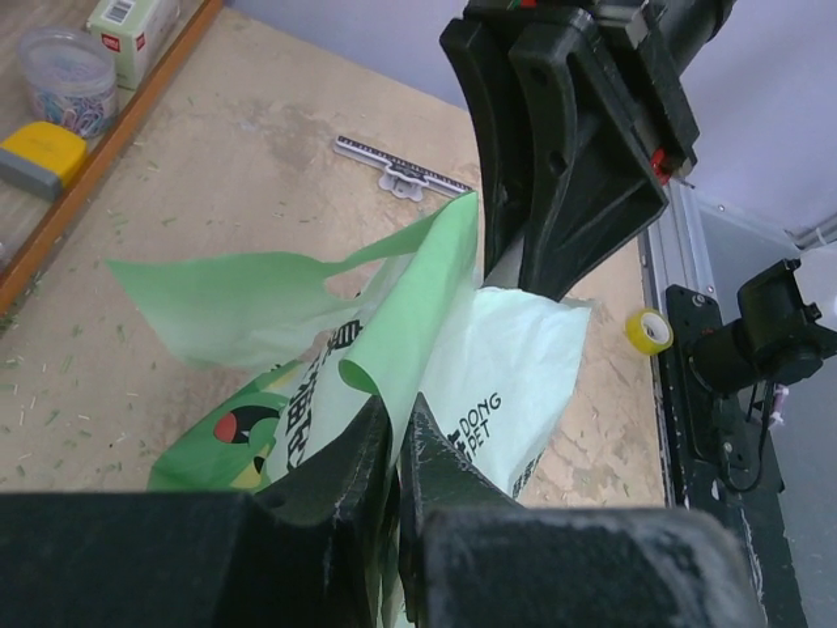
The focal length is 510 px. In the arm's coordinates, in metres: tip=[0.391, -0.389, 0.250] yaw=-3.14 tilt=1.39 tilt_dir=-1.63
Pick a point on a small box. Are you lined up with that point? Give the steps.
Small box: at (132, 26)
Going straight down, the gripper lands at: (397, 403)
Offset right in the picture ≈ -0.185 m
Offset up in the picture ≈ 0.354 m
Picture right, in the arm's axes = (cos(yaw), sin(yaw)) = (cos(-3.14), sin(-3.14)) = (-1.000, -0.002)
Picture up, in the arm's axes = (-sin(yaw), cos(yaw)) = (0.002, -1.000)
Move = offset right × picture right + offset up × picture up = -0.185 × (-1.000, -0.002) + 0.354 × (0.002, -1.000) = (0.186, -0.354) m
New position = tip + move = (0.391, -0.389) + (0.186, -0.354) = (0.577, -0.743) m
Distance to move = √(0.186² + (-0.354)²) = 0.400 m
Lined up (within 0.02 m)? 0.400 ≥ 0.02, so no
